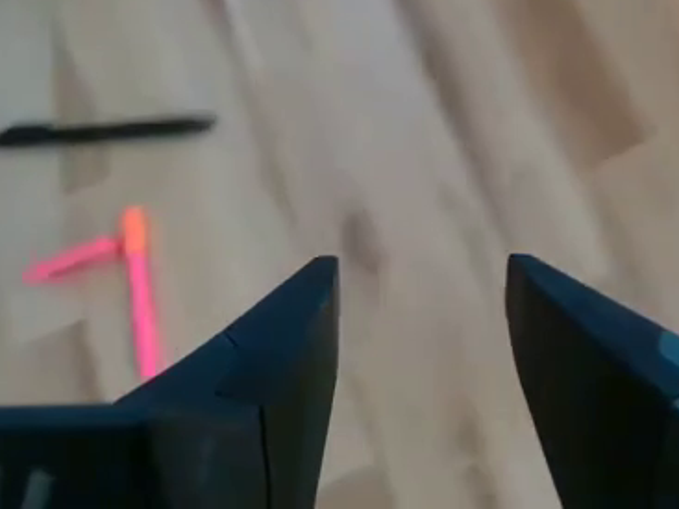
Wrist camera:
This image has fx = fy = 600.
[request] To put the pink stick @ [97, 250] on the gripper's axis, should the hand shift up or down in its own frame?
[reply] In the end effector's frame, pointing straight at the pink stick @ [97, 250] requires the gripper to move down.
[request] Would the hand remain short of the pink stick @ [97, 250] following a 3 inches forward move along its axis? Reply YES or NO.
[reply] YES
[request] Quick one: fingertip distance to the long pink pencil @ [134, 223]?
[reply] Around 10.3 inches to the long pink pencil @ [134, 223].
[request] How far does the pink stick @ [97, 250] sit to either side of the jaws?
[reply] 6.4 inches to the left, more or less.
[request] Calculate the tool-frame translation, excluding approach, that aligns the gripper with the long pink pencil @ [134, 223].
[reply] In the gripper's frame, pointing the fingers straight at the long pink pencil @ [134, 223] calls for a shift of 5.6 inches to the left and 3.2 inches down.
